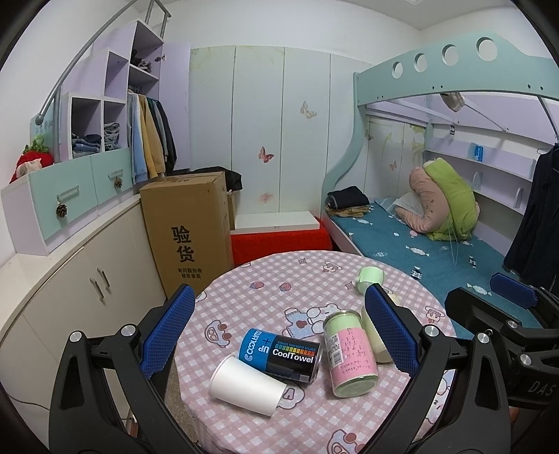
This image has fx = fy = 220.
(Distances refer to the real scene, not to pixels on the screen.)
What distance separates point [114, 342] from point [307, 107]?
It comes to 1846 millimetres.
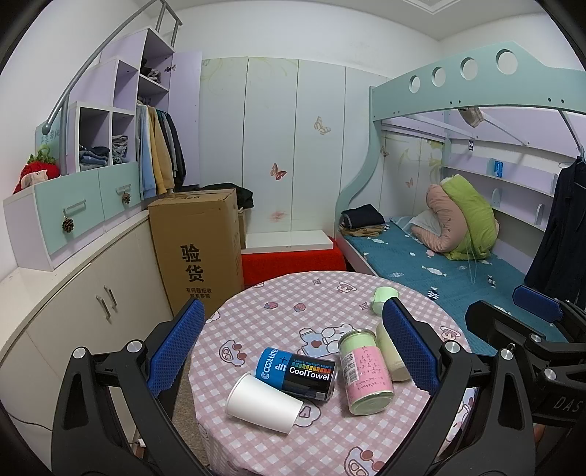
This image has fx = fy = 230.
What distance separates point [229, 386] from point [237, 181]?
It comes to 1594 millimetres.
